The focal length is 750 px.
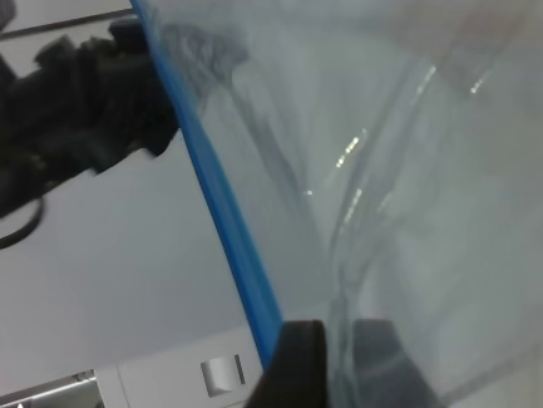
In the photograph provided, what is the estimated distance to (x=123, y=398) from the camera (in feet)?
4.52

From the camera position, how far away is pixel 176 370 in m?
1.36

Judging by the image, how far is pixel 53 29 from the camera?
2.576 feet

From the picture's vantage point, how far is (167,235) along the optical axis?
0.90 metres

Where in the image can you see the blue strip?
(218, 191)

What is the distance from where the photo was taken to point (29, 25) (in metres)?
0.78

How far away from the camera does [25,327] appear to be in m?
0.93

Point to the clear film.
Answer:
[450, 155]

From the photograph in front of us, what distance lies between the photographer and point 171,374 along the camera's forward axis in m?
1.37
